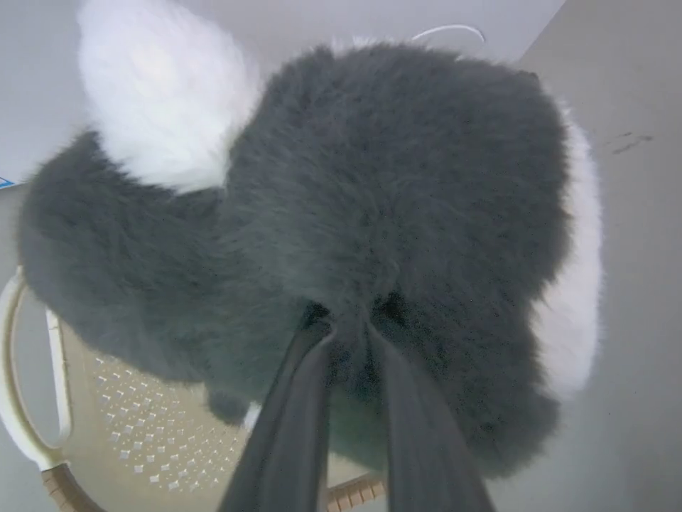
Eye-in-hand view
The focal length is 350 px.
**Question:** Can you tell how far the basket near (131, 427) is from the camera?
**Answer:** Roughly 25.5 cm.

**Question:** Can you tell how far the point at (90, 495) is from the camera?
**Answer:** Roughly 19.8 cm.

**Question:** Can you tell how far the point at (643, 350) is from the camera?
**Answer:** Roughly 38.9 cm.

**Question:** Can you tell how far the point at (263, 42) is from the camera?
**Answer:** Roughly 24.4 cm.

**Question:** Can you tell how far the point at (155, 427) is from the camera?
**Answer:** Roughly 27.2 cm.

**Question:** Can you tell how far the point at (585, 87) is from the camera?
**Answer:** Roughly 46.4 cm.

